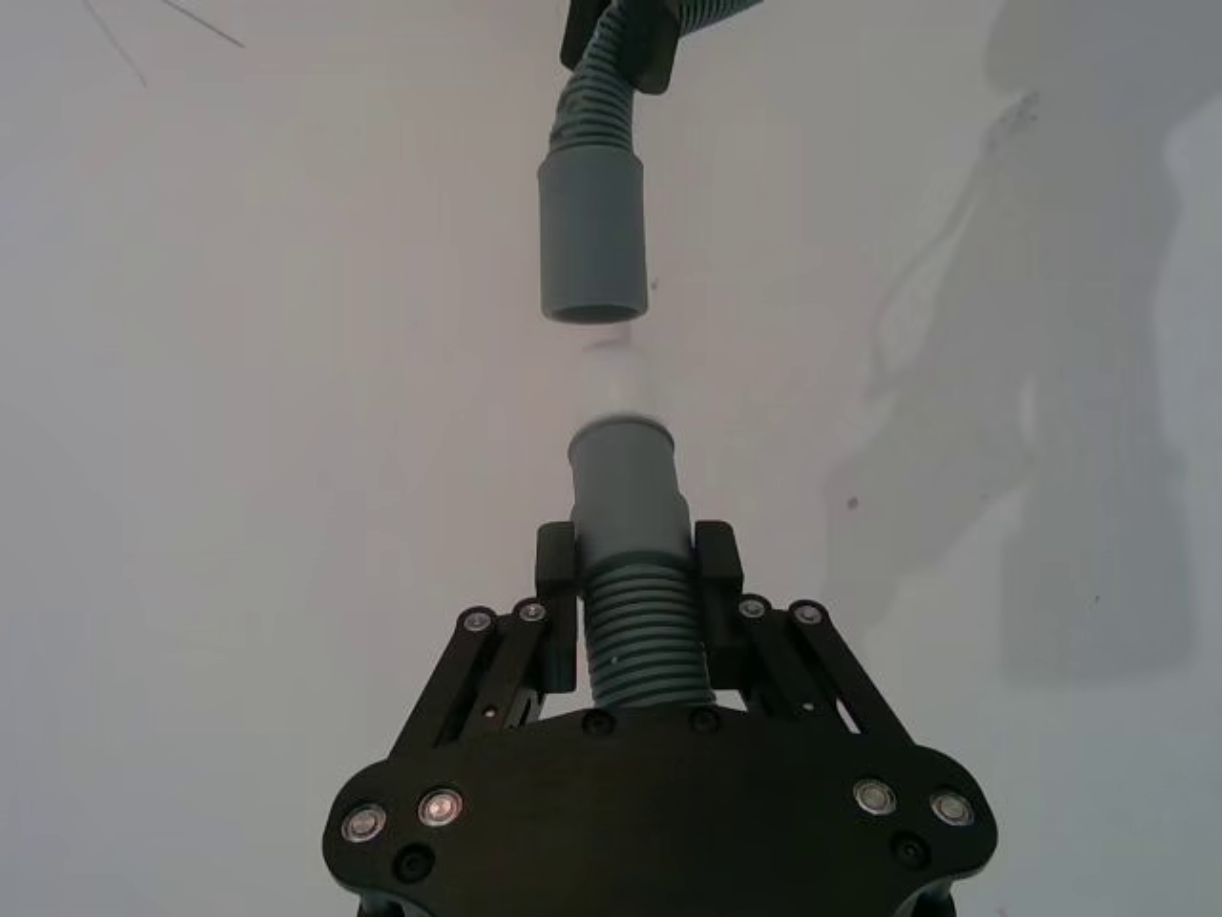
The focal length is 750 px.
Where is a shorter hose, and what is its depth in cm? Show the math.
Location: (642, 621)
Endpoints: (579, 571), (691, 557)
Span in pixels = √((691 − 579)² + (571 − 557)²) = 113 px
Physical span ≈ 2.4 cm
Depth = focal length × physical span ÷ span in pixels = 750 × 2.4 ÷ 113 = 15.9 cm
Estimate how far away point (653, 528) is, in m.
0.165
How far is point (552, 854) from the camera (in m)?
0.104
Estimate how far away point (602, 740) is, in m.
0.122
